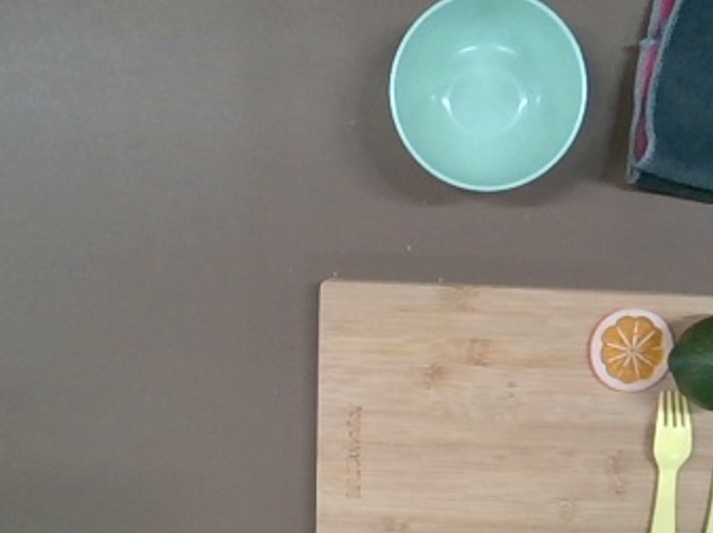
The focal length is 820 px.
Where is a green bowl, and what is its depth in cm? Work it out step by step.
Pixel: (490, 70)
Opposite edges: (391, 89), (585, 89)
Span in the image = 585 - 391 = 194 px
Physical span ≈ 12.0 cm
Depth = focal length × physical span / span in the image = 820 × 12.0 / 194 = 50.7 cm
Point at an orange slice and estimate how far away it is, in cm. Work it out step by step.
Pixel: (629, 340)
Opposite edges: (630, 310), (630, 390)
Span in the image = 390 - 310 = 80 px
Physical span ≈ 5.5 cm
Depth = focal length × physical span / span in the image = 820 × 5.5 / 80 = 56.4 cm
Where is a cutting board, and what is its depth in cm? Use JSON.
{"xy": [490, 477], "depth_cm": 58.0}
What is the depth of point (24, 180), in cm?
56.5
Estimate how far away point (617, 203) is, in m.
0.558
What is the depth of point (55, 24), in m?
0.546
